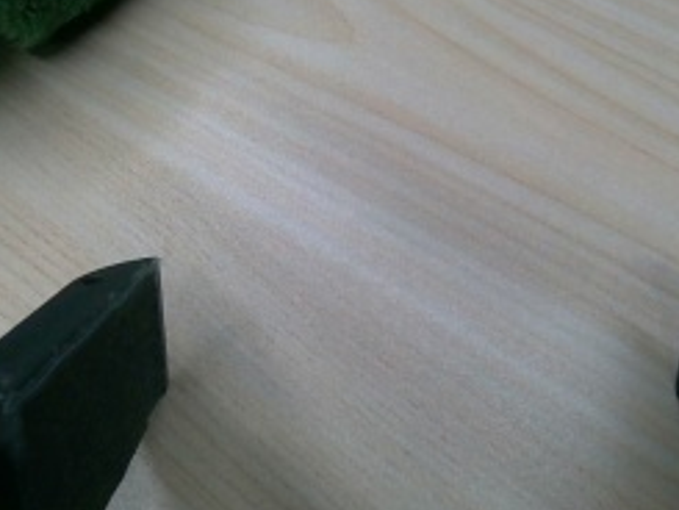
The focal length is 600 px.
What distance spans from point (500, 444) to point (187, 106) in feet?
0.301

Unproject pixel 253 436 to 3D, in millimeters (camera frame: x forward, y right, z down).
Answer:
(98, -14, 29)

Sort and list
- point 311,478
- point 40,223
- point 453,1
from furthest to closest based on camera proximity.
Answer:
point 453,1
point 40,223
point 311,478

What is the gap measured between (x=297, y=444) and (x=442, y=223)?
4.8 cm

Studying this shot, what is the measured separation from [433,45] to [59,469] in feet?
0.370

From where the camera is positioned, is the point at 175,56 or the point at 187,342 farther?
the point at 175,56

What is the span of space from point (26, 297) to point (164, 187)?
0.032m

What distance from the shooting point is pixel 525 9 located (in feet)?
0.461

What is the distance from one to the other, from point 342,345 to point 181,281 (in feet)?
0.105

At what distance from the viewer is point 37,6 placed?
12.4 centimetres

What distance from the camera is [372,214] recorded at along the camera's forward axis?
11.6cm

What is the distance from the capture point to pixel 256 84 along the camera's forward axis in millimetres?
132

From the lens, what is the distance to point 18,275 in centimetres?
11.3

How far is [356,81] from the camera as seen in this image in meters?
0.132

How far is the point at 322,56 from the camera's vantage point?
13.5cm

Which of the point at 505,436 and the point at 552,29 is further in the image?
the point at 552,29

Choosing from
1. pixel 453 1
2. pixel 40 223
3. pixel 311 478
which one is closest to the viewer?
pixel 311 478

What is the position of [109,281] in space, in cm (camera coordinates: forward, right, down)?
(7.9, -3.0, 0.3)

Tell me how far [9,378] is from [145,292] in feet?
0.083

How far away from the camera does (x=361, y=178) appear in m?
0.120

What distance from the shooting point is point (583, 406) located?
98 millimetres

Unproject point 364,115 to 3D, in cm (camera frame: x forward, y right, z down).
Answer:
(12.7, 0.5, -3.0)

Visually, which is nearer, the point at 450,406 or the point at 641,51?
the point at 450,406
